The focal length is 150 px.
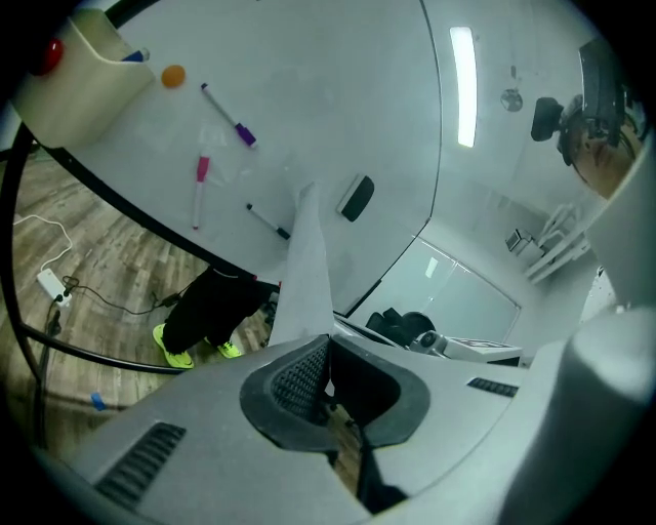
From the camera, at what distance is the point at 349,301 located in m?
0.811

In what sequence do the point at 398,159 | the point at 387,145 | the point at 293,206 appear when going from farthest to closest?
the point at 398,159
the point at 387,145
the point at 293,206

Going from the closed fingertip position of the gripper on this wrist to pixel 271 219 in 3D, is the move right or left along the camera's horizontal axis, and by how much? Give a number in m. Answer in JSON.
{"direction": "left", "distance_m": 0.112}

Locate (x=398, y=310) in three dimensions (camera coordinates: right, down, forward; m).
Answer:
(0.989, 0.663, 1.950)

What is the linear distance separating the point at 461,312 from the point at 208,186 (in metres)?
2.516

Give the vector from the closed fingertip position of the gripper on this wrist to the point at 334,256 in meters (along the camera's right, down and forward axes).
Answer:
(0.020, -0.068, 0.371)

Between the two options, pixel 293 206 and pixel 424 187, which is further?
pixel 424 187

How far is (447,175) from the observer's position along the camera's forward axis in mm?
2184

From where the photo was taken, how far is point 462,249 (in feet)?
6.064

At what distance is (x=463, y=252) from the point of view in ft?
6.003

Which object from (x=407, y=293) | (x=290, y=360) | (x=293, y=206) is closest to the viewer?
(x=290, y=360)

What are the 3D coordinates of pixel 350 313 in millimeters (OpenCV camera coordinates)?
(157, 332, 960)

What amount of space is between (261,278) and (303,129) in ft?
1.040

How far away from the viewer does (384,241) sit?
2.161 ft

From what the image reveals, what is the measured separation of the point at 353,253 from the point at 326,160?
332mm

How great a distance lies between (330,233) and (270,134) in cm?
26.6

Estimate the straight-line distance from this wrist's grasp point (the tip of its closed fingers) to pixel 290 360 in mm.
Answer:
48

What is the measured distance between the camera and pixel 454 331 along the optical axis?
1.534 metres

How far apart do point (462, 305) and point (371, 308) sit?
4.120ft

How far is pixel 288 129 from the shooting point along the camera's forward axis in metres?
0.201

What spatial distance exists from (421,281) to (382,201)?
1.949 meters

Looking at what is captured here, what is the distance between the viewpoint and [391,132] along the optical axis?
0.320 m

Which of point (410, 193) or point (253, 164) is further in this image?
point (410, 193)

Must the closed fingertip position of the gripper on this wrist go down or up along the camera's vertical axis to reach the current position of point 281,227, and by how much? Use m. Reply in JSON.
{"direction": "up", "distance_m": 0.124}

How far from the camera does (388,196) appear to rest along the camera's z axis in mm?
477

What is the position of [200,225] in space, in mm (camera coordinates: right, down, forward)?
(-200, -59, 205)

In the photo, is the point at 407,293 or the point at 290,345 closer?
the point at 290,345
